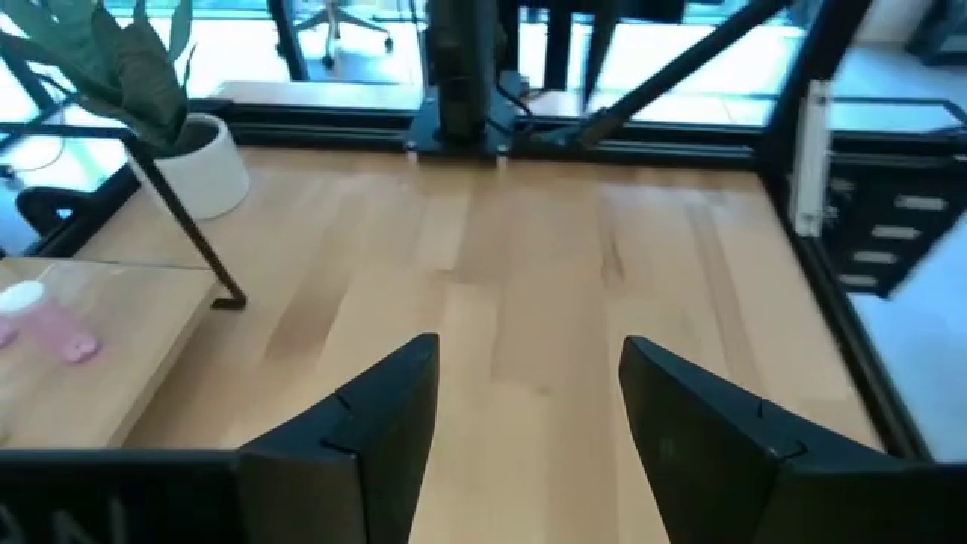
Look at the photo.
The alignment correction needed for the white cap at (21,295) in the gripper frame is 30.4 cm left and 5.9 cm down.
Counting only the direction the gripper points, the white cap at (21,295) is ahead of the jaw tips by 18.4 cm.
